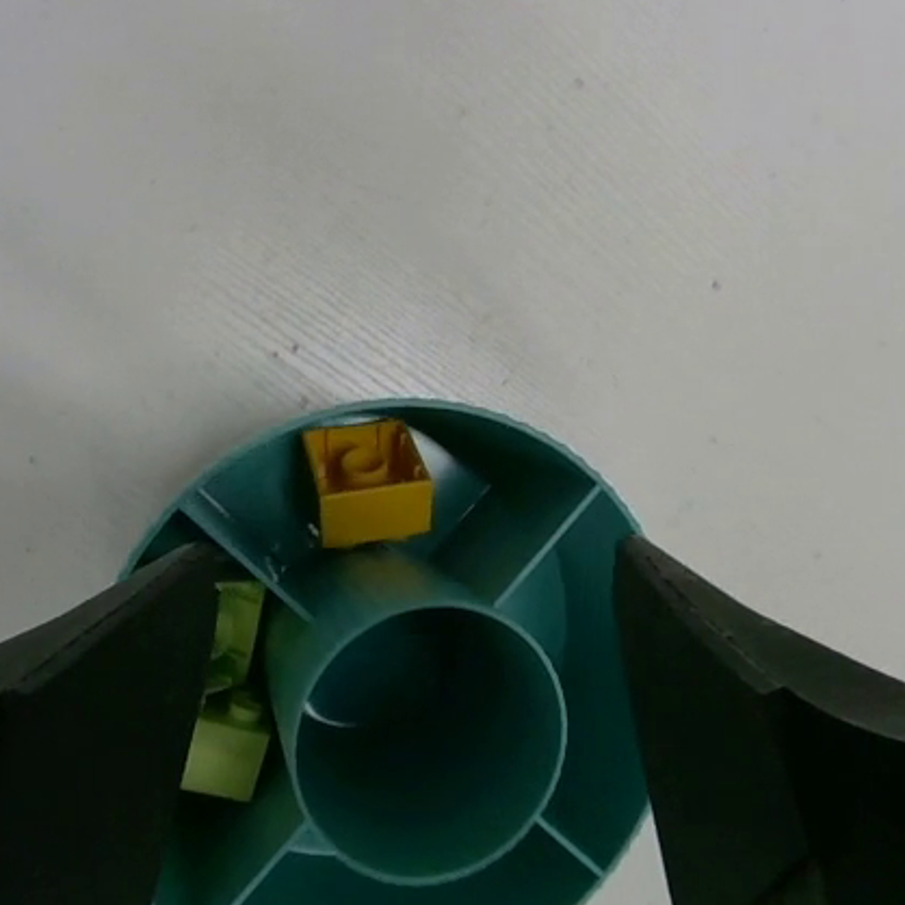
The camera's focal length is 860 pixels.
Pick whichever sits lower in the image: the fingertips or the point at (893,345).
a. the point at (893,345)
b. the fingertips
b.

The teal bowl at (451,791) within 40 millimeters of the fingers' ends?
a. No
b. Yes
a.

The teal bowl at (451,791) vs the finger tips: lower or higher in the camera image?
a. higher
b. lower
b.

